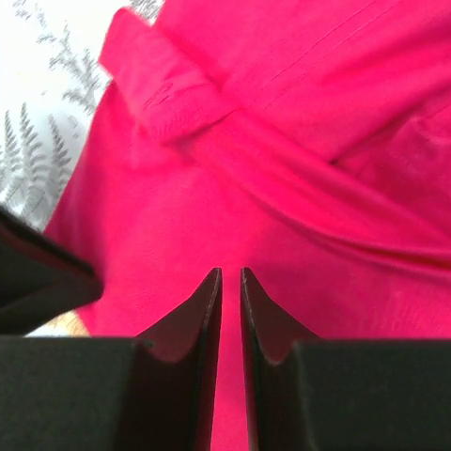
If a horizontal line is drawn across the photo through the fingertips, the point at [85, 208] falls above it.
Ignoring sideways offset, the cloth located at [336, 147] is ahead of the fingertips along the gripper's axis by 4.3 cm.
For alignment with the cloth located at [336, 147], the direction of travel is right.
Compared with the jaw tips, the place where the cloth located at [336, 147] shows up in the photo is higher.
